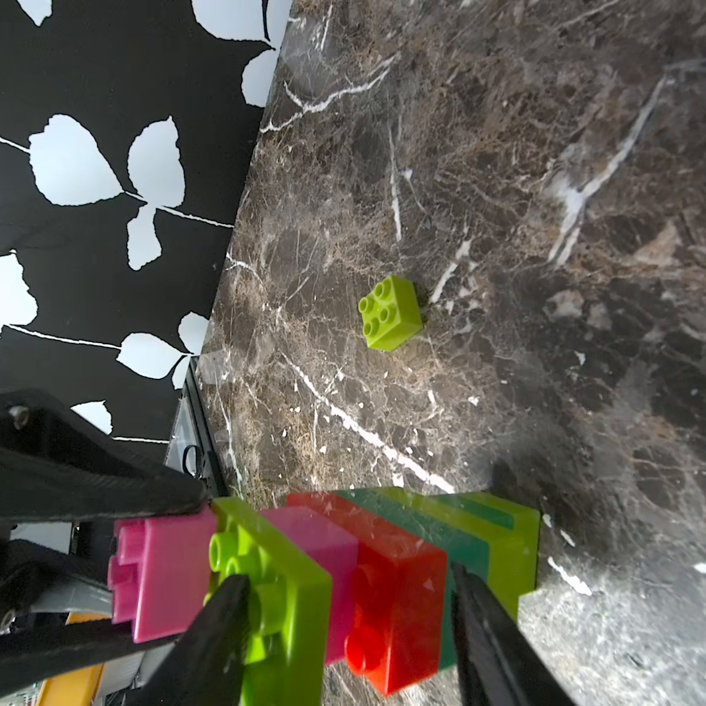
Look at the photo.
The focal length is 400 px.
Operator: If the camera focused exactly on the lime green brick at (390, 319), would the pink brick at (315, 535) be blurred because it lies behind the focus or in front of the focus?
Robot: in front of the focus
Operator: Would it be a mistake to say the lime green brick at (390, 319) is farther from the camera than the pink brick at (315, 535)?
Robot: no
